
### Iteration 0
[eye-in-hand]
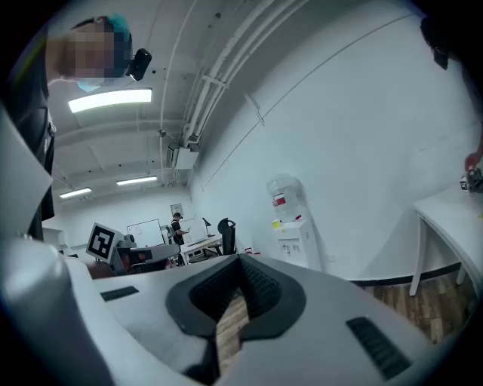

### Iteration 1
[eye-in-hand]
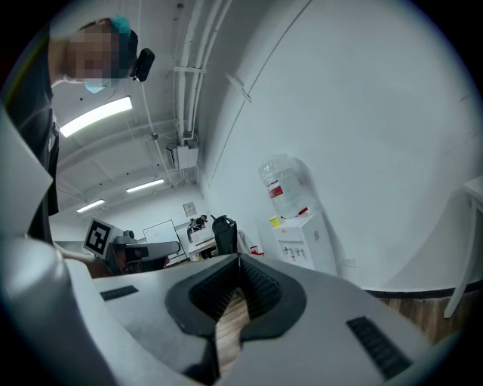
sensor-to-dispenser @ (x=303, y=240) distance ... 62cm
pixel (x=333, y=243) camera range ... 70cm
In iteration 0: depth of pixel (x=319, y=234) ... 99cm
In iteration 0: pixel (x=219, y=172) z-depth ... 234cm
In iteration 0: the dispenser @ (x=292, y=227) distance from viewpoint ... 93cm
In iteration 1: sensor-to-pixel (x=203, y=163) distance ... 321cm
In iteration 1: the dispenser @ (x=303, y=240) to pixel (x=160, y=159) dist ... 393cm
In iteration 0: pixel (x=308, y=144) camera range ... 95cm
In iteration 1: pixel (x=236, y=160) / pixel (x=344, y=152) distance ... 131cm
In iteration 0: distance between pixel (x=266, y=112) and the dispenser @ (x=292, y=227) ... 136cm
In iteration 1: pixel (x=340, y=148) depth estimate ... 52cm
